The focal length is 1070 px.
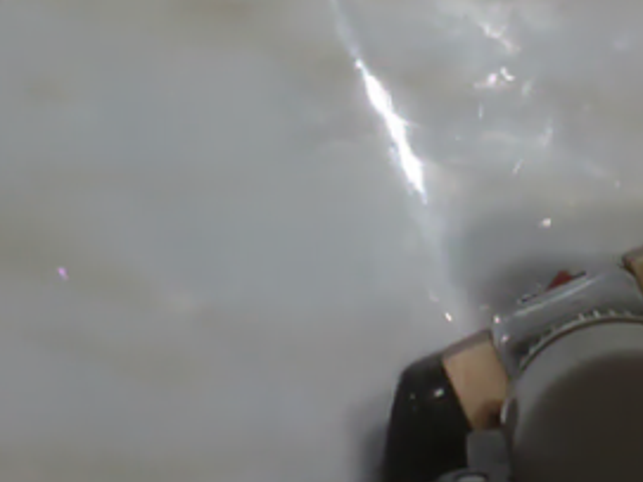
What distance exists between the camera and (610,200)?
29.9 centimetres

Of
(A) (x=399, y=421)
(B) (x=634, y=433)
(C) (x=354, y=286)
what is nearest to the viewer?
(B) (x=634, y=433)

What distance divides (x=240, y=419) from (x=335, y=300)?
1.73 inches

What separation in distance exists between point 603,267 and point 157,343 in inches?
5.12

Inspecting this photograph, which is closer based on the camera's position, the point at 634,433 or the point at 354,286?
the point at 634,433

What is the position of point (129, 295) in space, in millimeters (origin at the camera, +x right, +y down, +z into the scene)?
(-55, 16, 319)

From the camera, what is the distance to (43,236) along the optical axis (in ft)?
1.056

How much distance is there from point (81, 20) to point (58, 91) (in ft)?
0.071

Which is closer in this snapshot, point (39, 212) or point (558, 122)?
point (558, 122)

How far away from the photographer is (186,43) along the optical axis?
0.314m

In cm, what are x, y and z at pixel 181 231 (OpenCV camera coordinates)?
(-4.0, -0.3, 31.7)

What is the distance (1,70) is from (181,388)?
10.5 centimetres

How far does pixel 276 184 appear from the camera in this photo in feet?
1.024

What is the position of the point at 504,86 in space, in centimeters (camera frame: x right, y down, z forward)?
(5.2, -4.4, 30.2)

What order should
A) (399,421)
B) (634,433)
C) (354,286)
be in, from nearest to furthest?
(634,433) → (399,421) → (354,286)

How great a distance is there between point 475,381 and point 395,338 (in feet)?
0.122

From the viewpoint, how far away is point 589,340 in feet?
0.691

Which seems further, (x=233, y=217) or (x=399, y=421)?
(x=233, y=217)

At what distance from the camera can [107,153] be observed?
318 mm

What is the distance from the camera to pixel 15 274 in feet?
1.061

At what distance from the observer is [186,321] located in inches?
12.50

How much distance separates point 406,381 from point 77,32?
0.453ft

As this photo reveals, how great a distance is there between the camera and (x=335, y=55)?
12.13 inches
